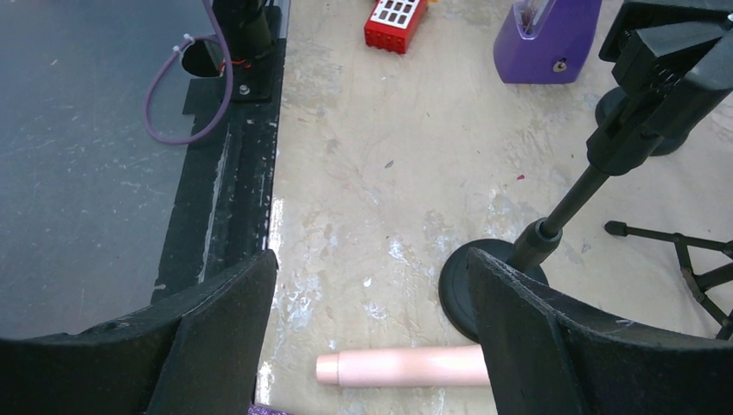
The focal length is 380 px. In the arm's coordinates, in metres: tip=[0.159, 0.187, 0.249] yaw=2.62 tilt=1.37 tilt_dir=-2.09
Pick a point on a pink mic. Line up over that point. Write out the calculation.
Pink mic: pixel (406, 366)
Spot straight below the gripper: (375, 369)
Offset right in the image ≈ 0.027 m
Offset up in the image ≈ 0.003 m
Image right, in the arm's axes = (cos(yaw), sin(yaw)) = (cos(2.62), sin(2.62)) = (-0.867, 0.498)
Image up, in the arm's axes = (-sin(yaw), cos(yaw)) = (-0.498, -0.867)
Move = offset right * image right + offset up * image up = 0.027 * (-0.867, 0.498) + 0.003 * (-0.498, -0.867) = (-0.025, 0.011) m
New position = tip + move = (0.159, 0.187) + (-0.025, 0.011) = (0.134, 0.198) m
Distance to move = sqrt((-0.025)^2 + 0.011^2) = 0.027 m
Lined up to begin with (within 0.02 m)? 0.027 >= 0.02, so no
